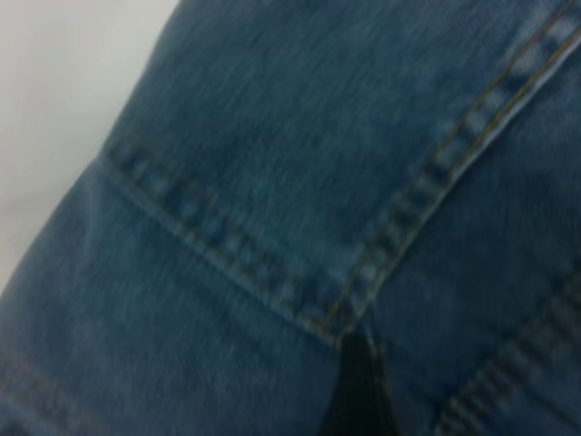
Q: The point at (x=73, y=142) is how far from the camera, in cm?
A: 19.7
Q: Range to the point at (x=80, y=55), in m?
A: 0.197
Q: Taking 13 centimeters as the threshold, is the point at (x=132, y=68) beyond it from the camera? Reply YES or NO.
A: YES
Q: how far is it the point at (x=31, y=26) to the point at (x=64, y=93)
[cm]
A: 2.7
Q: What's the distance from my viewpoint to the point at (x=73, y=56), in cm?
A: 19.7
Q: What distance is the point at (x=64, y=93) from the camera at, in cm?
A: 19.8
